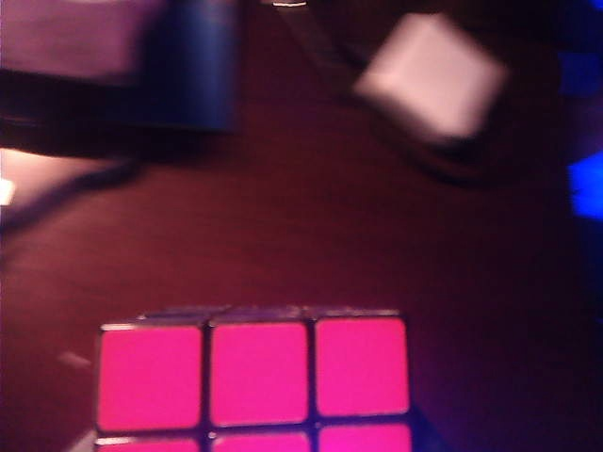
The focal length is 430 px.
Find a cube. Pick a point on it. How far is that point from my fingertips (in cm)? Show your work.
Where the fingertips would meet: at (267, 398), depth ≈ 9.5 cm
Cube: at (258, 380), depth ≈ 7.6 cm
Ahead = object depth − fingertip depth = 7.6 − 9.5 = -1.9 cm
Right of the fingertips ≈ 0.0 cm
Down from the fingertips ≈ -1.1 cm
Straight-line distance = √(ahead² + right² + down²) = √((-1.9)² + 0.0² + (-1.1)²) = 2.2 cm
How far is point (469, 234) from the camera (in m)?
0.330
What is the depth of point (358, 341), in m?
0.082
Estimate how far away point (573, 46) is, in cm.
41.7
